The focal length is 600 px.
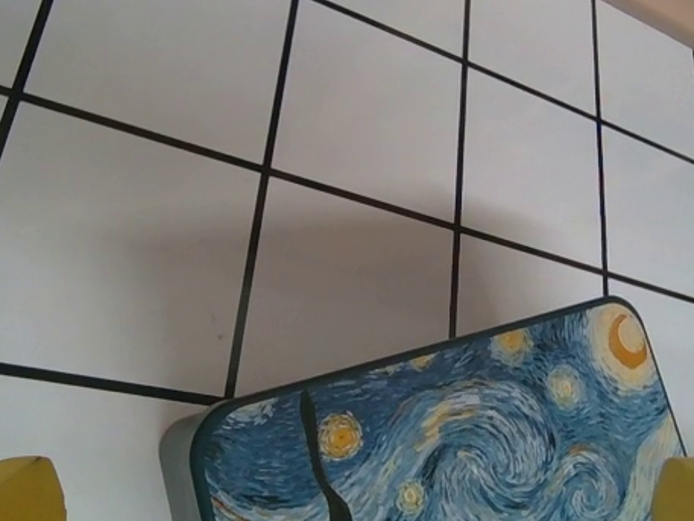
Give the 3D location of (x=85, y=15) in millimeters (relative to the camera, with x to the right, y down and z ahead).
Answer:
(-107, -100, 246)

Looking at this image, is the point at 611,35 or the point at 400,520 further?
the point at 611,35

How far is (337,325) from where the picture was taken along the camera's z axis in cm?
25.6

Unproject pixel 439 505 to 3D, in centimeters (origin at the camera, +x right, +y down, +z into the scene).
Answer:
(2.7, 7.0, 17.2)

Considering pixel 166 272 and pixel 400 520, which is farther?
pixel 166 272

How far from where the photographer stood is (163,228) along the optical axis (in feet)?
0.774

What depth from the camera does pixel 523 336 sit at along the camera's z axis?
20.0cm

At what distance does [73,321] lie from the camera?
21.3 cm

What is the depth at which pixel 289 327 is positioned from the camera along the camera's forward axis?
24.7 cm

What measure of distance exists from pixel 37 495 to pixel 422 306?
0.207 m

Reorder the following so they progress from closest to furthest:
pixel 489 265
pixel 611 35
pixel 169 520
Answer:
pixel 169 520 → pixel 489 265 → pixel 611 35

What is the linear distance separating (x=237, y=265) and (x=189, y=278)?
2.1cm

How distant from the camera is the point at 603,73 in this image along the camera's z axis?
38.3cm

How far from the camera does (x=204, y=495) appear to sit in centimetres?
14.6

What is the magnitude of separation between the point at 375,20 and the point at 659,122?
0.212 m

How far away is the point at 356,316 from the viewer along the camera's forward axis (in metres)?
0.261

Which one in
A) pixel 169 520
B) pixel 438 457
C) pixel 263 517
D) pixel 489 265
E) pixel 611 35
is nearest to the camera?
pixel 263 517

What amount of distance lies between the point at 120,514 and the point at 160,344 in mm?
60

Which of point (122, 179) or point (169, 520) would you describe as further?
point (122, 179)

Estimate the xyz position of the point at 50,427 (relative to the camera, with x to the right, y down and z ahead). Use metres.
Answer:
(-0.100, 0.056, 0.201)

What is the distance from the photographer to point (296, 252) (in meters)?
0.258

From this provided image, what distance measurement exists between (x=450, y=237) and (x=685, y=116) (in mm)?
233

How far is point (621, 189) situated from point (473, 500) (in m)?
0.252
